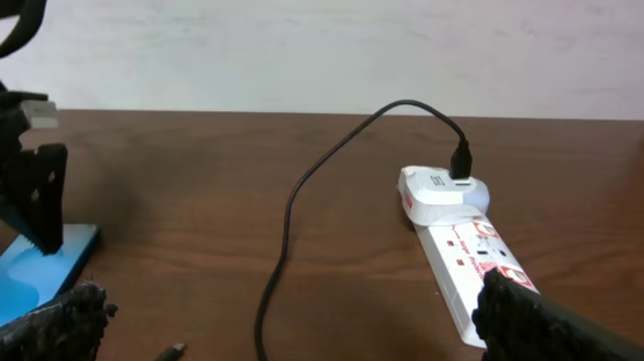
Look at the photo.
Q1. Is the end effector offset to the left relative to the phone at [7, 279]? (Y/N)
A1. N

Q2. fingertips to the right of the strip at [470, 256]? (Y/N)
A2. N

